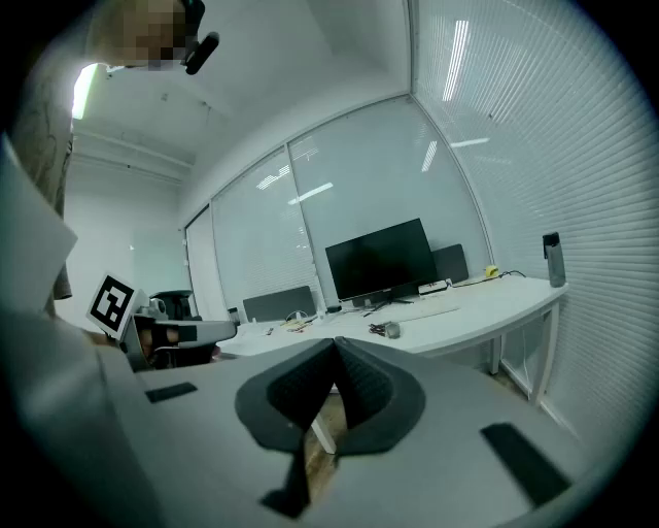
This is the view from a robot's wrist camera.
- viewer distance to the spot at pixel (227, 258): 159 cm
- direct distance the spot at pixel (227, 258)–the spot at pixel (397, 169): 190 cm
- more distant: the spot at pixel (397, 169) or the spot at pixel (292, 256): the spot at pixel (292, 256)
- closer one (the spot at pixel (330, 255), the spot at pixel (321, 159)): the spot at pixel (330, 255)
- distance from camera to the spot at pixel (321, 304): 120 cm
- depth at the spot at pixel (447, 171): 88 cm
